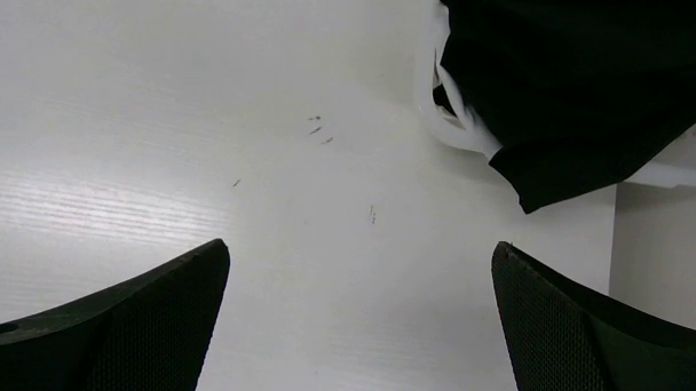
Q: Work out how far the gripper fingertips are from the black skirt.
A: 0.227 m.
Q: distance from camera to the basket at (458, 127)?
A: 0.304 m.
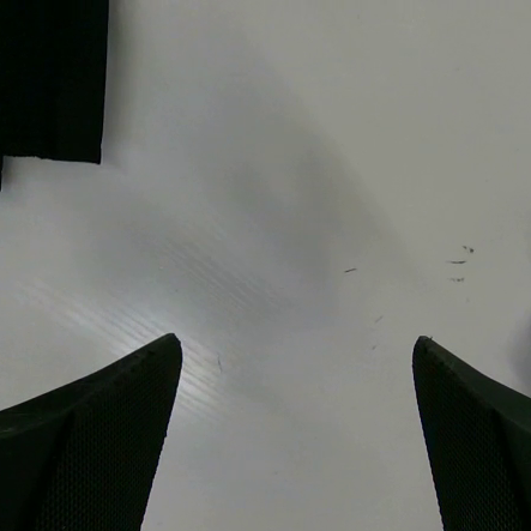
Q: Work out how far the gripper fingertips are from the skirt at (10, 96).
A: 0.147 m.
